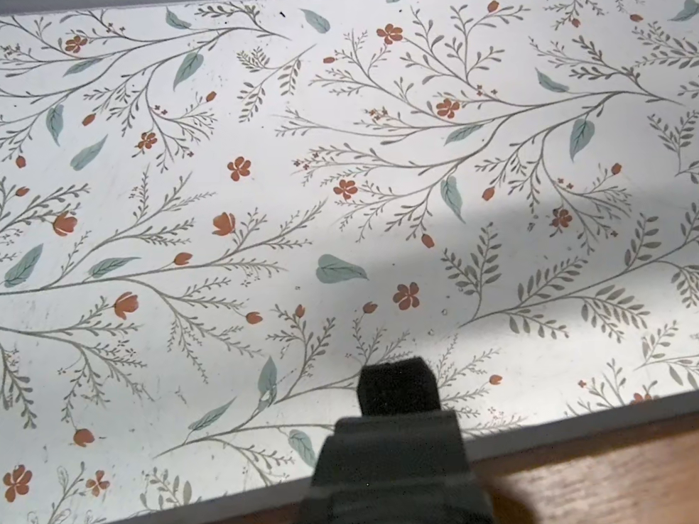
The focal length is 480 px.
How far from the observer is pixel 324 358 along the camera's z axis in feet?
0.895

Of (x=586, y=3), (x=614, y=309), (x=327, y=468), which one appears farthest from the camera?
(x=586, y=3)

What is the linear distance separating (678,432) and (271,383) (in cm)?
21.5

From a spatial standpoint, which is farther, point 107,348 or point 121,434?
point 107,348

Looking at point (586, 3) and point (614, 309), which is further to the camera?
point (586, 3)

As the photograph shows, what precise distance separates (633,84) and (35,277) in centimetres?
40.6

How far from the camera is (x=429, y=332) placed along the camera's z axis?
0.269 m

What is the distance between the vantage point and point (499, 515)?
0.092 meters

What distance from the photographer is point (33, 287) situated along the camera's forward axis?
318mm

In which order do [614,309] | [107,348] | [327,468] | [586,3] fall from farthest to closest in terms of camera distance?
1. [586,3]
2. [107,348]
3. [614,309]
4. [327,468]

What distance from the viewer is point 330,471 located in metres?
0.086

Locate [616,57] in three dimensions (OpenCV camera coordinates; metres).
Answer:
(0.188, -0.133, 0.330)

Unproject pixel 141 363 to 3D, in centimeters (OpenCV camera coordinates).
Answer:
(-11.8, 5.7, 28.7)

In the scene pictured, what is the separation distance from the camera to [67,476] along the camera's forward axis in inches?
10.51

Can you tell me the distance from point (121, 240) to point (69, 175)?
6.4cm

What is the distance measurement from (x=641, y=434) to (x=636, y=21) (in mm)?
348

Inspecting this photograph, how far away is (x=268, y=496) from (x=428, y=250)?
7.94 inches

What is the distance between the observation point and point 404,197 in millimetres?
308

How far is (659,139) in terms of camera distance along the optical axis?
299 mm

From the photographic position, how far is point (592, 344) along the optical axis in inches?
9.97

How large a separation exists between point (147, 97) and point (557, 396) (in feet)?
1.089

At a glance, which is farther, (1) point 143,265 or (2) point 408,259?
(1) point 143,265

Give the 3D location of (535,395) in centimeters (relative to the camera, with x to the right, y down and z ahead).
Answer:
(10.3, 6.9, 24.6)
